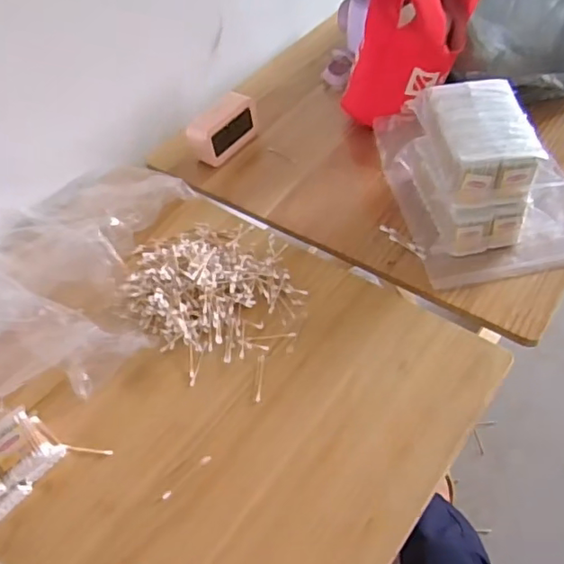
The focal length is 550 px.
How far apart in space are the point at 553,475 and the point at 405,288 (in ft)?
2.30

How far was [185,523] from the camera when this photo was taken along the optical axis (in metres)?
0.63

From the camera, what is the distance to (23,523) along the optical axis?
663mm

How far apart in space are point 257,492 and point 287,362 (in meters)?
0.19

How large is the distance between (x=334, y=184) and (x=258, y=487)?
1.797 feet

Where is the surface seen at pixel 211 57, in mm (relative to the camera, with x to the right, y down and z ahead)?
(-139, -460, 1223)

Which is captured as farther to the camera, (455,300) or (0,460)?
(455,300)

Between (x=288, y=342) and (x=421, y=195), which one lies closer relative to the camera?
(x=288, y=342)

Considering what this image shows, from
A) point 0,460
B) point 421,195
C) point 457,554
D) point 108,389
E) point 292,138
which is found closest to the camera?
point 457,554

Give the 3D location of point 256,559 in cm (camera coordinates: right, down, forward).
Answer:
(-2.6, 31.0, 58.0)

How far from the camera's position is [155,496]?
657 millimetres

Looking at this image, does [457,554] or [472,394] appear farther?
[472,394]

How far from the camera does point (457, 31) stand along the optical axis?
3.297 feet

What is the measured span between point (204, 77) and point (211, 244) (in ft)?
1.51

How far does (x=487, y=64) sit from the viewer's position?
3.545ft

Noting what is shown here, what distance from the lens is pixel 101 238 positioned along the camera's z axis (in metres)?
0.87

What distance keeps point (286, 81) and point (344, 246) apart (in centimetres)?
51.5

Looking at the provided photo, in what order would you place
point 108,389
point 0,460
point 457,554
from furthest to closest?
point 108,389 → point 0,460 → point 457,554

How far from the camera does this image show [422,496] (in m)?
0.62

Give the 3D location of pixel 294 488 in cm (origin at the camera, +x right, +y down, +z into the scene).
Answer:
(1.7, 24.9, 62.9)

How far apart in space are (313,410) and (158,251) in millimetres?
347

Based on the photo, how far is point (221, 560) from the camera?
1.930 feet

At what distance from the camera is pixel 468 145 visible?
30.10 inches
